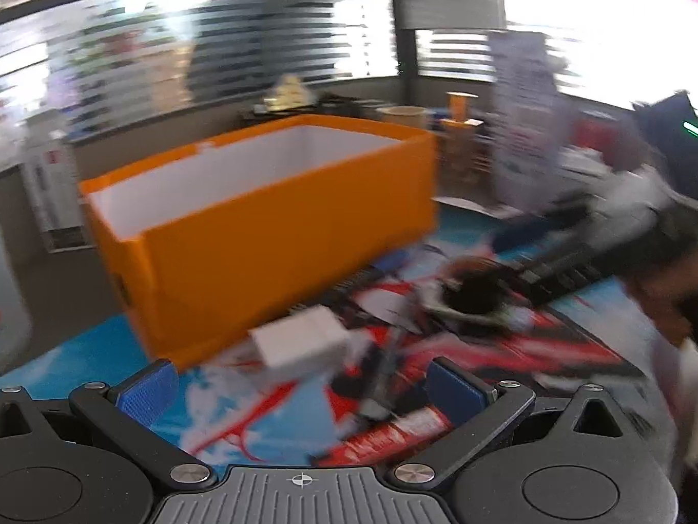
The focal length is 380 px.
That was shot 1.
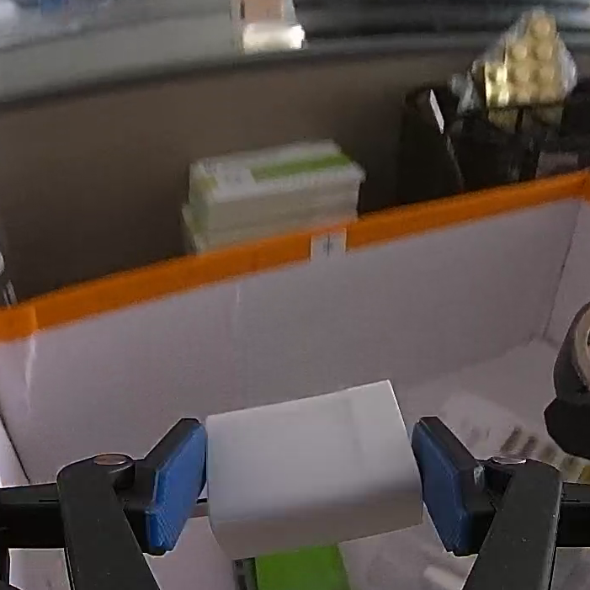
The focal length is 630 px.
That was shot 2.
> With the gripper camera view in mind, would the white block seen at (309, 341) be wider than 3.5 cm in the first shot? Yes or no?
Yes
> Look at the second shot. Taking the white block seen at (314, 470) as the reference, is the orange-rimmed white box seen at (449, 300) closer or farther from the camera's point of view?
farther
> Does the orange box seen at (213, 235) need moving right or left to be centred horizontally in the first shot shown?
right
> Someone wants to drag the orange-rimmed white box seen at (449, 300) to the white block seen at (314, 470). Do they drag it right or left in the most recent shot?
left
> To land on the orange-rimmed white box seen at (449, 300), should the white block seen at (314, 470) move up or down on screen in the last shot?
up
